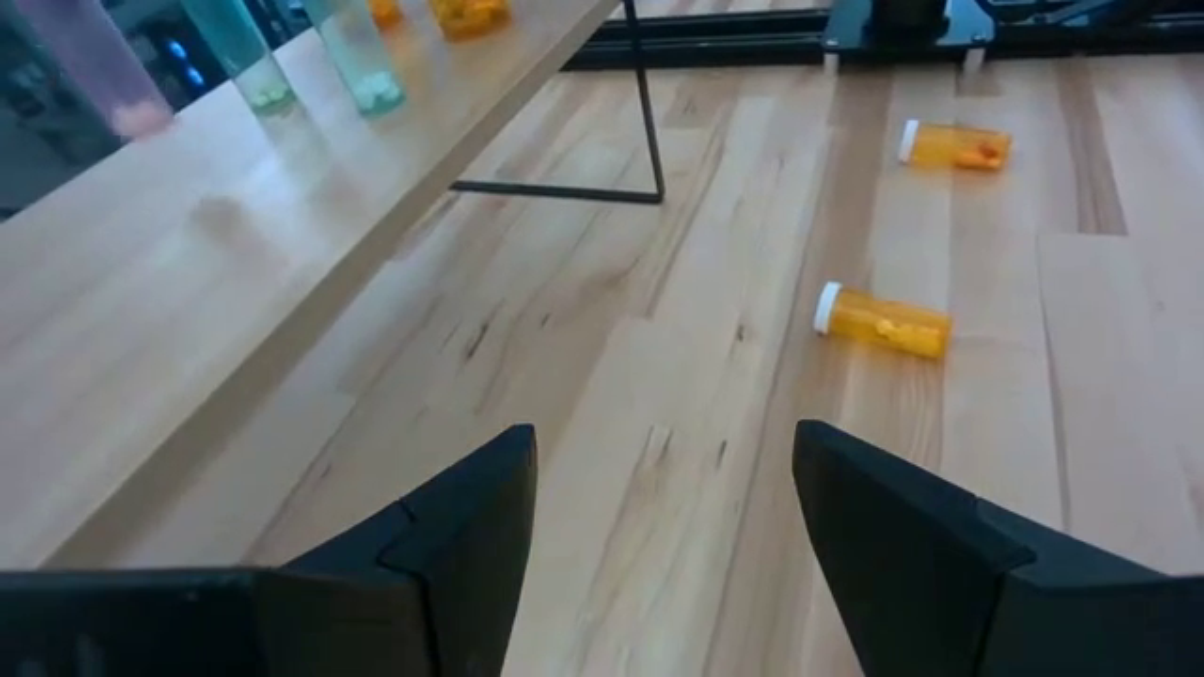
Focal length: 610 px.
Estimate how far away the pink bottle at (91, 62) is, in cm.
21.9
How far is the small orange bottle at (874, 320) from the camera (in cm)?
28.5
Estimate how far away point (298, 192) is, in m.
0.232
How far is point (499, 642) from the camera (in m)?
0.085
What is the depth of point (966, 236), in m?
0.355
